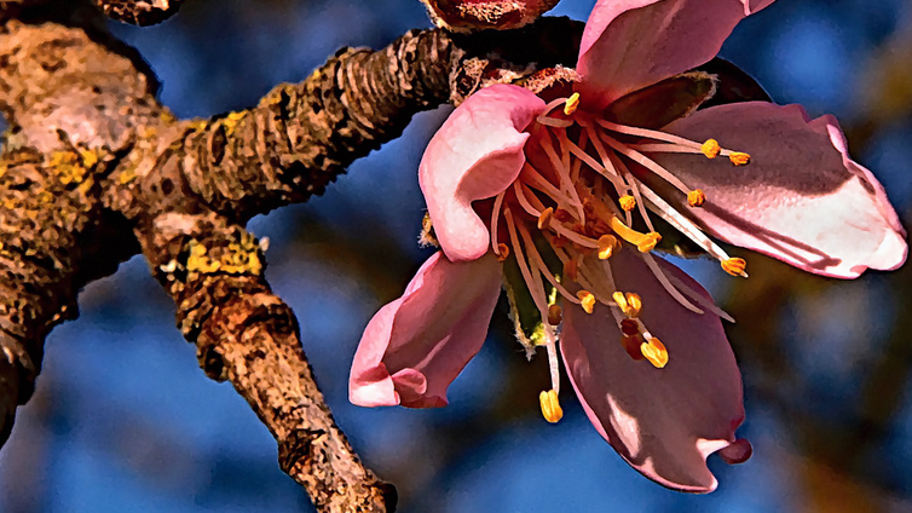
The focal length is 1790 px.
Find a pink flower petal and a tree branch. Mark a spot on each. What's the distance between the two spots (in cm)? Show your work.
Pink flower petal: pixel (788, 190), depth ≈ 11.0 cm
Tree branch: pixel (284, 407), depth ≈ 9.8 cm
Offset across the image ≈ 3.2 cm
Depth offset = 11.0 - 9.8 = 1.2 cm
Straight-line distance = √(offset across the image² + depth offset²) = √(3.2² + 1.2²) = 3.4 cm
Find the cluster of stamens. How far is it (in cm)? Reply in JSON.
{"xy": [599, 225], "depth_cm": 11.3}
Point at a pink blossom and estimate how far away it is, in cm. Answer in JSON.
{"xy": [612, 217], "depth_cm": 11.2}
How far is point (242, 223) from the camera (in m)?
0.111
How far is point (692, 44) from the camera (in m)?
0.104
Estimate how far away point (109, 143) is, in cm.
11.7
